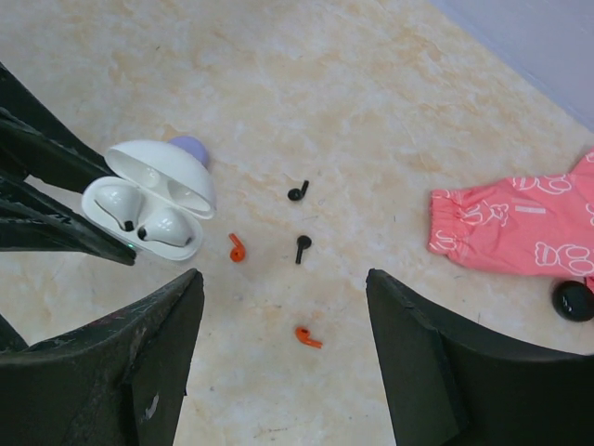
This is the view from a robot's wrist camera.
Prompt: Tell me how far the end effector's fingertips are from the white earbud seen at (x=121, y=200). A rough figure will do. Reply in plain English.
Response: The gap is 70mm.

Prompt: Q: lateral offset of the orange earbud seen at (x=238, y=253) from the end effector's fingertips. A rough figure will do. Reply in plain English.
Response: Looks like 58mm to the left.

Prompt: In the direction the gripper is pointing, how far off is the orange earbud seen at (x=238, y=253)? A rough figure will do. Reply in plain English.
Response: I'd say 147mm.

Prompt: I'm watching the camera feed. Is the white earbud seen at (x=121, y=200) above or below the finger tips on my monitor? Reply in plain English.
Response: The white earbud seen at (x=121, y=200) appears above the finger tips in the picture.

